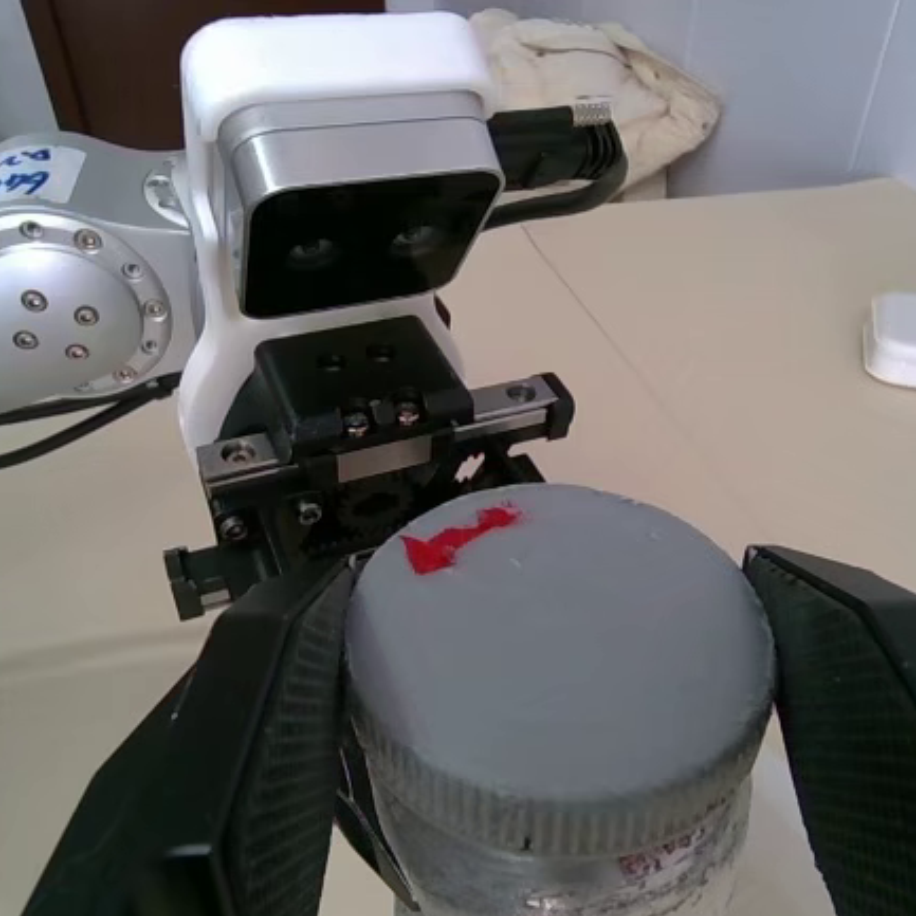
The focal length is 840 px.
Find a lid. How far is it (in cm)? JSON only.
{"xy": [555, 637], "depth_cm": 9.1}
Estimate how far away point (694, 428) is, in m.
0.50
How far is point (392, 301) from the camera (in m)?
0.17
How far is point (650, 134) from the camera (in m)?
1.00
